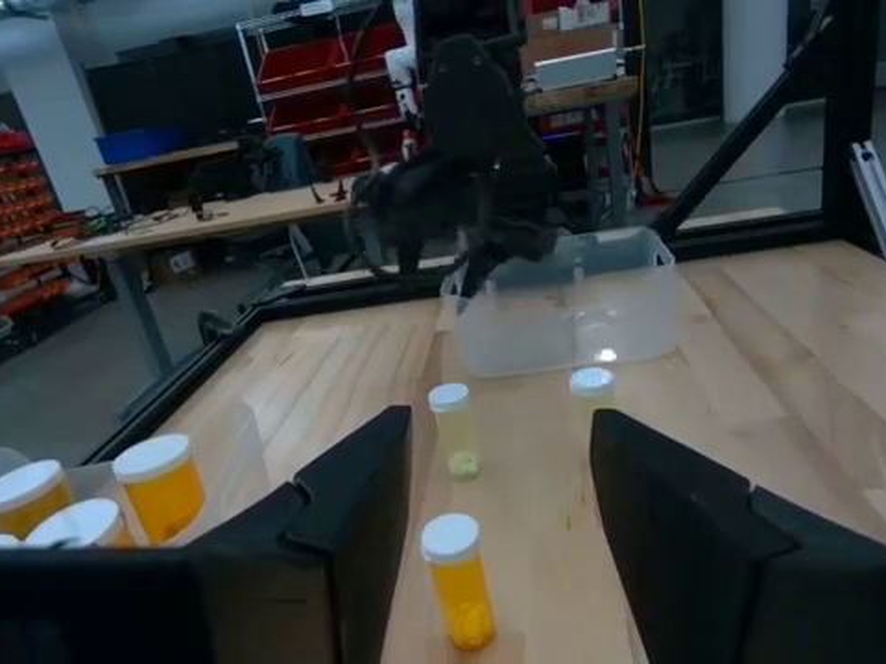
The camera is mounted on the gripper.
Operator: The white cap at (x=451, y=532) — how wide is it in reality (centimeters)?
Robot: About 2.5 cm
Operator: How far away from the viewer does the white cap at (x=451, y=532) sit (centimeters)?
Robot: About 26.8 cm
